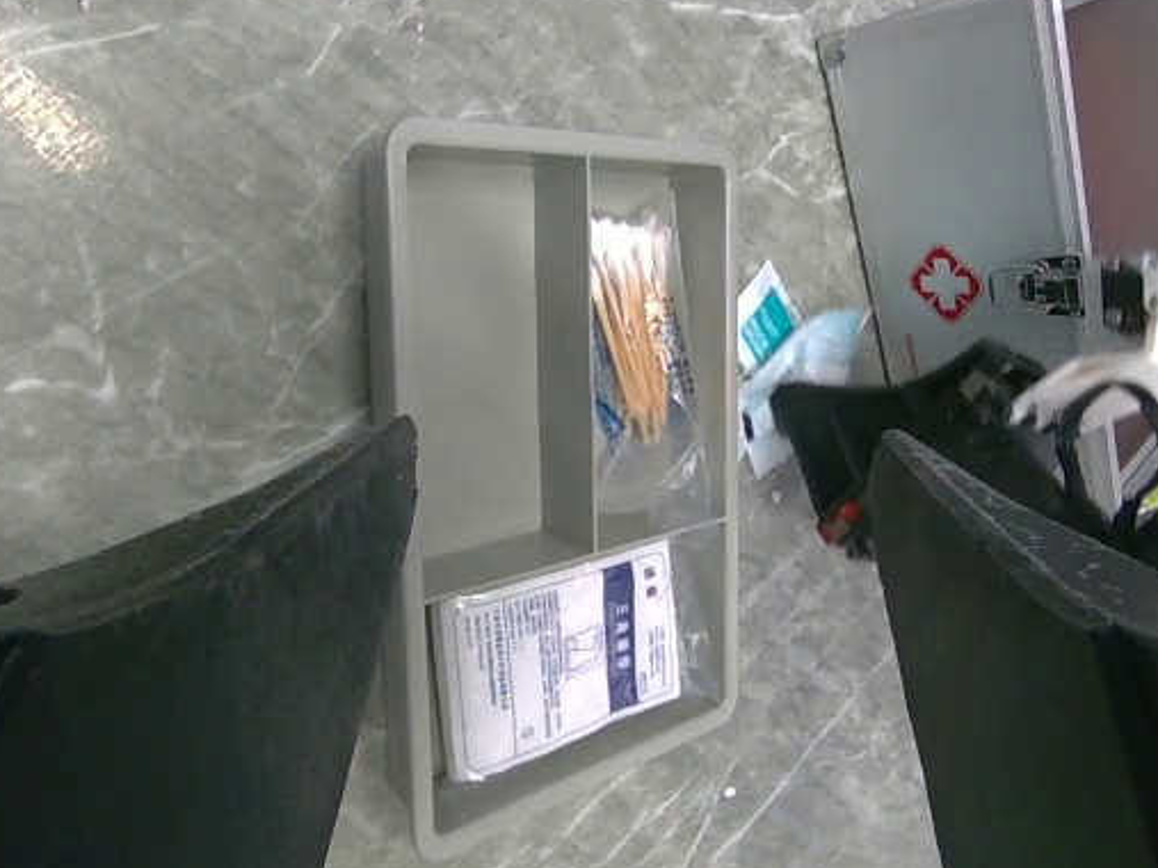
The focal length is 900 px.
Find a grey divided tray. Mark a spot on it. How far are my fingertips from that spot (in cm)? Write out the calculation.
Where the fingertips would meet: pixel (642, 445), depth ≈ 14.9 cm
Grey divided tray: pixel (480, 209), depth ≈ 31.7 cm
Forward = object depth - fingertip depth = 31.7 - 14.9 = 16.8 cm
Right of the fingertips ≈ -6.4 cm
Down from the fingertips ≈ -6.4 cm
Straight-line distance = √(forward² + right² + down²) = √(16.8² + (-6.4)² + (-6.4)²) = 19.1 cm
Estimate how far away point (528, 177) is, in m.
0.328
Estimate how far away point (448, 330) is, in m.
0.312
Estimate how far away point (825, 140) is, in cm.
44.1
